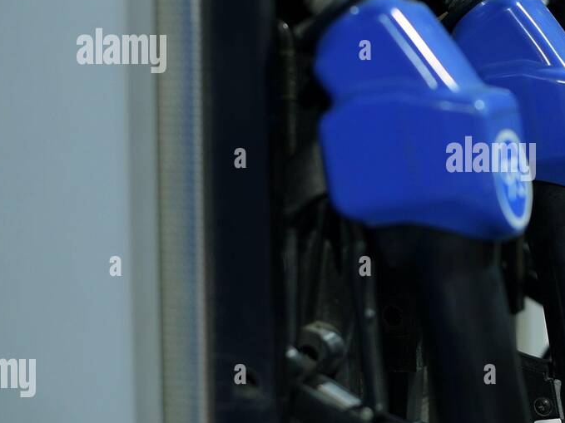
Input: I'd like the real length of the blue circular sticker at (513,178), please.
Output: 4.7 cm
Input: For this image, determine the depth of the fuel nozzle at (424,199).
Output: 87.6 cm
